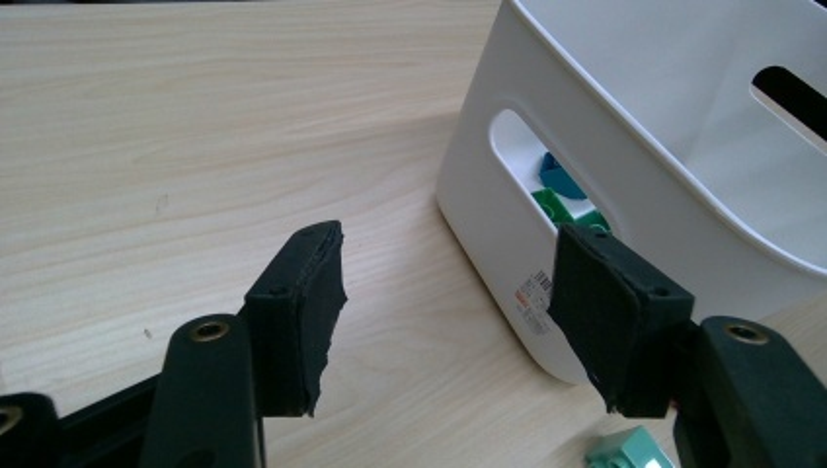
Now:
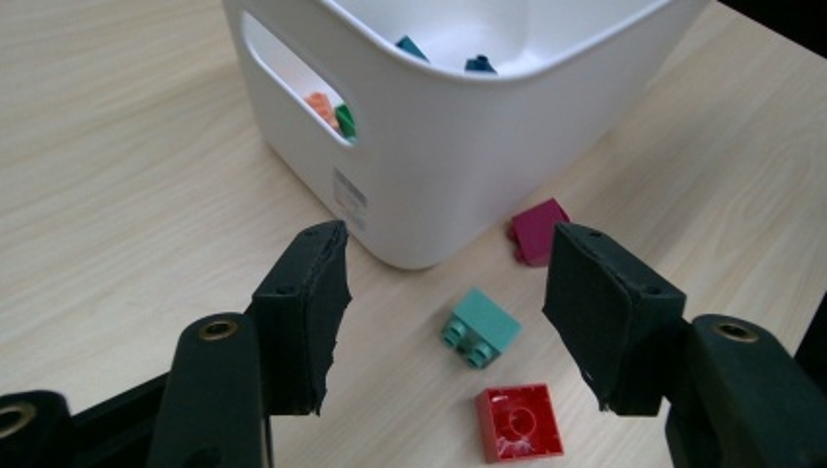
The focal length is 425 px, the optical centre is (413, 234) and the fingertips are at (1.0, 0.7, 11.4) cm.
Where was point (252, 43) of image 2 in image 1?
[494, 135]
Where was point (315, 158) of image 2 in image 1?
[512, 251]
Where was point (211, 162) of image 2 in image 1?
[382, 214]
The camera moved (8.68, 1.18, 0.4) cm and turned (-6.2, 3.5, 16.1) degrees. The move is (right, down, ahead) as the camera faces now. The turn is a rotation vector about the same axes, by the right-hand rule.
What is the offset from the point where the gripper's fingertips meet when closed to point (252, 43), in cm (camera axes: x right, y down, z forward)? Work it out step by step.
Match in image 1: (494, 135)
Lens distortion: small
Corrected for the turn = (494, 135) rotated by (6.2, -3.5, -16.1) degrees = (432, 71)
Disparity in x = 432 - 252 = 180 px
Pixels from centre = 432 - 413 = 19 px
Depth = (focal length * move right - pixels from centre * move ahead) / disparity = (425 * 8.68 - 19 * 0.4) / 180 = (3689 - 7.6) / 180 = 3681.4 / 180 = 20.5 cm
Right of the camera = (x - centre x) * depth / focal length = (252 - 413) * 20.5 / 425 = -7.8 cm
Down from the camera = (y - centre y) * depth / focal length = (43 - 234) * 20.5 / 425 = -9.2 cm
Offset = (right, down, depth) - fingertips = (-7.8, -9.2, 20.5) - (1.0, 0.7, 11.4) = (-8.8, -9.9, 9.1) cm
Is that point where the fingertips would close? no
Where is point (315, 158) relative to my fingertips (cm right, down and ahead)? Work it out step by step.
Match in image 1: (512, 251)
Lens distortion: small
Corrected for the turn = (512, 251) rotated by (6.2, -3.5, -16.1) degrees = (480, 181)
Disparity in x = 480 - 315 = 165 px
Pixels from centre = 480 - 413 = 67 px
Depth = (focal length * move right - pixels from centre * move ahead) / disparity = (425 * 8.68 - 67 * 0.4) / 165 = (3689 - 26.8) / 165 = 3662.2 / 165 = 22.2 cm
Right of the camera = (x - centre x) * depth / focal length = (315 - 413) * 22.2 / 425 = -5.1 cm
Down from the camera = (y - centre y) * depth / focal length = (158 - 234) * 22.2 / 425 = -4.0 cm
Offset = (right, down, depth) - fingertips = (-5.1, -4.0, 22.2) - (1.0, 0.7, 11.4) = (-6.1, -4.7, 10.8) cm
Is that point where the fingertips would close? no
